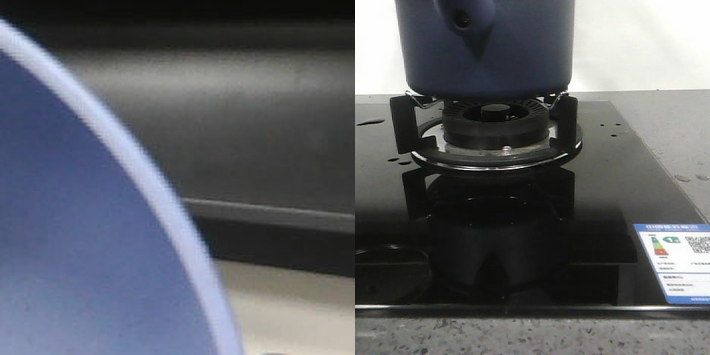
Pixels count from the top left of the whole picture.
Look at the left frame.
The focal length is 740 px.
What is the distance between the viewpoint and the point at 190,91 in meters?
0.34

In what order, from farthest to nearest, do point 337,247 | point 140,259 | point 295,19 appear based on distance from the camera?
point 295,19, point 337,247, point 140,259

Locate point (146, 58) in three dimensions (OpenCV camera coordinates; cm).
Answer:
(-1.4, -5.6, 35.8)

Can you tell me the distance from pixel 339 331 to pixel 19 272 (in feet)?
0.76

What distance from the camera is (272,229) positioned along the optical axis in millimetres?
290

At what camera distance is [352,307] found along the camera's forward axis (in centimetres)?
34.1

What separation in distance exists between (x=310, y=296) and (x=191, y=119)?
0.10m

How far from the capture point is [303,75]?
1.038ft

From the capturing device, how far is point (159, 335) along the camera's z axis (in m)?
0.14

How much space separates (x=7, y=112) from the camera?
0.13 metres

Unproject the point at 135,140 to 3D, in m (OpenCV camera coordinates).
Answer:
(-0.019, -0.017, 0.348)

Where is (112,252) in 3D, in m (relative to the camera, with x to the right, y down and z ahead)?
(-0.012, 0.014, 0.137)

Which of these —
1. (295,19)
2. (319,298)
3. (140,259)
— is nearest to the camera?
(140,259)

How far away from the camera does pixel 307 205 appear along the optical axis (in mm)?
294

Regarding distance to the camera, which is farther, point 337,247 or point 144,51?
point 144,51

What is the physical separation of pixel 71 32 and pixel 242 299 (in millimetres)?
160

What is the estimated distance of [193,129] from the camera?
13.14 inches

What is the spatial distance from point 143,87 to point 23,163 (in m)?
0.22

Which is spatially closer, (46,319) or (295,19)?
(46,319)

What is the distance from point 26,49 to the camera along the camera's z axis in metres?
0.10

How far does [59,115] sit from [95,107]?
2.4 cm

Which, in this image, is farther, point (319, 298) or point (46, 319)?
point (319, 298)
